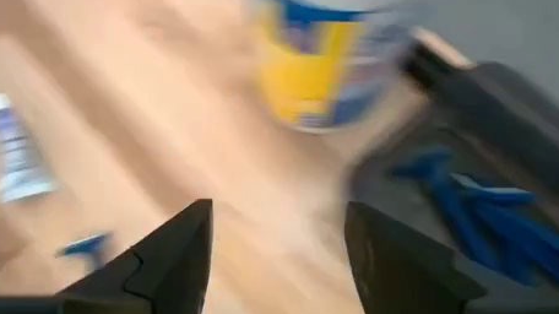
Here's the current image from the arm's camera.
> Which sits further from the lens, the spot at <315, 27> or the spot at <87, 283>?
The spot at <315, 27>.
> Where along the depth axis is the spot at <205, 184>, counting from the camera? Report lengths in cm.
Approx. 31.8 cm.
> Quick one: the spot at <166, 252> nearer the lens than the spot at <405, 23>? Reply YES or NO.
YES.
> How far are the spot at <332, 174> and the spot at <205, 184> from each other? Report lengths in cm.
Approx. 10.2 cm.
> please estimate depth for the spot at <332, 174>
Report lengths in cm.
Approx. 32.3 cm.
